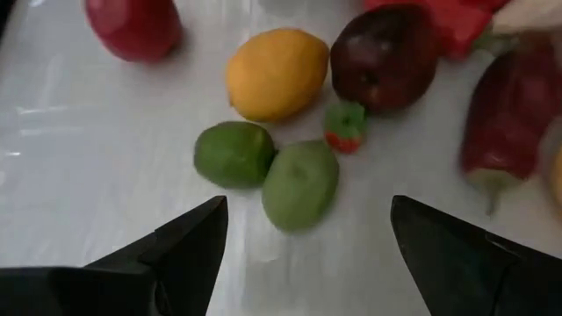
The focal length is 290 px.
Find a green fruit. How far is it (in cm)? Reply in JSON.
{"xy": [303, 175], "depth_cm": 16.2}
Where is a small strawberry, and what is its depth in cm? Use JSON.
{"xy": [346, 115], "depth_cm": 18.2}
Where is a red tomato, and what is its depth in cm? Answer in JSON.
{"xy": [135, 25], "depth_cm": 21.0}
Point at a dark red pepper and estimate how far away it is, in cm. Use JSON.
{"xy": [515, 106], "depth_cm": 16.8}
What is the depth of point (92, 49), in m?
0.267
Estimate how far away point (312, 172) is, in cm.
16.1
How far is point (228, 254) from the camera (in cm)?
19.3
